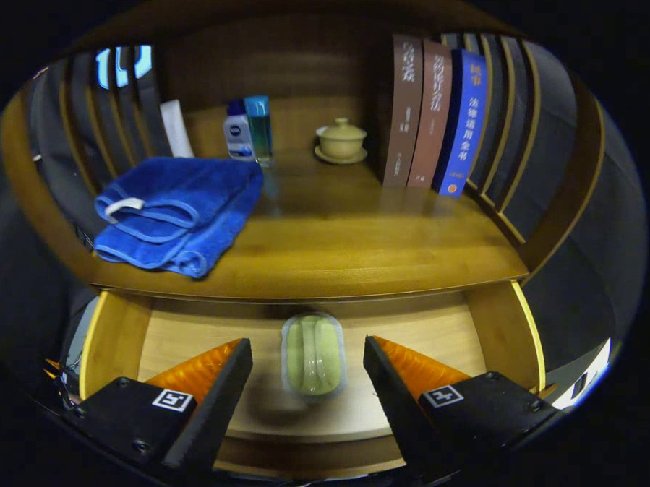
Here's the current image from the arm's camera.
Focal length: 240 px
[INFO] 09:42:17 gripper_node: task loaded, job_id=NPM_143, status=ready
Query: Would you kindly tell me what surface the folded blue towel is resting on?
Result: The towel is resting on a brown wooden surface.
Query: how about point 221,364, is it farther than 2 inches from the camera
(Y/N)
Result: Y.
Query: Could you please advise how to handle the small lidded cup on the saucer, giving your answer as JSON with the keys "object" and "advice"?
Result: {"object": "small lidded cup on a saucer", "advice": "Grip it gently around the body, keep it upright, and take care that the loose lid does not slip off."}
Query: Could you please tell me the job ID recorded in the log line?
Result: The job ID recorded in the log line is NPM_143.
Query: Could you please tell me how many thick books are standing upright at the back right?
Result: There are three thick books standing upright.
